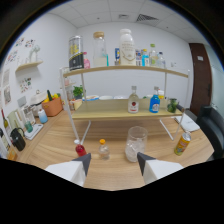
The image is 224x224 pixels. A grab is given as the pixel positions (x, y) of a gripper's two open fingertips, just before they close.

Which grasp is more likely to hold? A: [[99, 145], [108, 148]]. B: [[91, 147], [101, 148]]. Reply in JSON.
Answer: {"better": "A", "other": "finger_hits_object"}

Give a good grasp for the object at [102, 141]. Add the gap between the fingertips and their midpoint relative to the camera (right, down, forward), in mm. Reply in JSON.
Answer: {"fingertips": [[98, 147], [108, 145]], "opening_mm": 38, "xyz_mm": [-31, 123, 297]}

